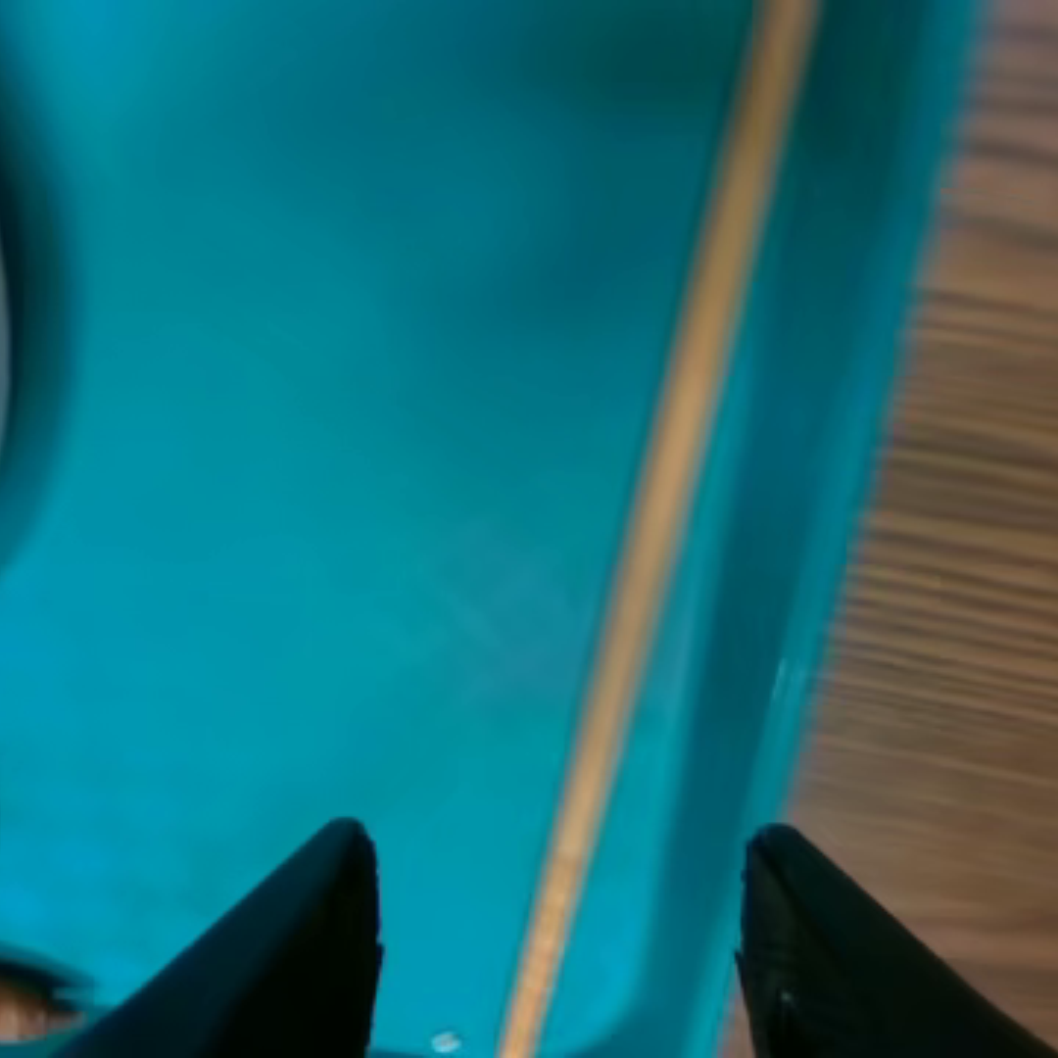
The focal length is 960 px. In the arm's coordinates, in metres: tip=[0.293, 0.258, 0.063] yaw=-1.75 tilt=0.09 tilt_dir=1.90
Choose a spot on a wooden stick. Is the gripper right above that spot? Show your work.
Wooden stick: pixel (677, 459)
Where the gripper would land: (592, 554)
Gap right in the picture ~ 0.013 m
Gap up in the picture ~ 0.018 m
Picture right, in the arm's axes = (cos(yaw), sin(yaw)) = (cos(-1.75), sin(-1.75)) = (-0.178, -0.984)
Picture up, in the arm's axes = (-sin(yaw), cos(yaw)) = (0.984, -0.178)
Move = gap right * picture right + gap up * picture up = 0.013 * (-0.178, -0.984) + 0.018 * (0.984, -0.178) = (0.015, -0.016) m
New position = tip + move = (0.293, 0.258) + (0.015, -0.016) = (0.308, 0.242) m
Length of the move = sqrt(0.015**2 + (-0.016)**2) = 0.022 m
Lined up (within 0.02 m)? 0.022 >= 0.02, so no
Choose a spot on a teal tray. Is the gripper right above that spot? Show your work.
Teal tray: pixel (351, 201)
Where the gripper would land: (592, 554)
Gap right in the picture ~ -0.035 m
Gap up in the picture ~ 0.054 m
Picture right, in the arm's axes = (cos(yaw), sin(yaw)) = (cos(-1.75), sin(-1.75)) = (-0.178, -0.984)
Picture up, in the arm's axes = (-sin(yaw), cos(yaw)) = (0.984, -0.178)
Move = gap right * picture right + gap up * picture up = -0.035 * (-0.178, -0.984) + 0.054 * (0.984, -0.178) = (0.059, 0.025) m
New position = tip + move = (0.293, 0.258) + (0.059, 0.025) = (0.352, 0.283) m
Length of the move = sqrt(0.059**2 + 0.025**2) = 0.064 m
Lined up (within 0.02 m)? 0.064 >= 0.02, so no
